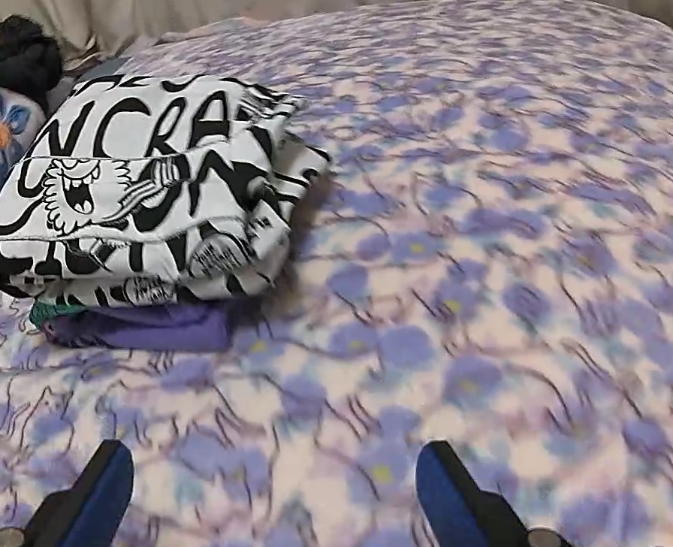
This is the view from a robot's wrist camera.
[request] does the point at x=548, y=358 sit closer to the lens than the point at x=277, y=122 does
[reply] yes
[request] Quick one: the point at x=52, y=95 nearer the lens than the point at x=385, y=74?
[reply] no
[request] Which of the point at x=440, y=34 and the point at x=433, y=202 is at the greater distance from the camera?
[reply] the point at x=440, y=34
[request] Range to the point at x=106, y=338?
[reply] roughly 41 cm
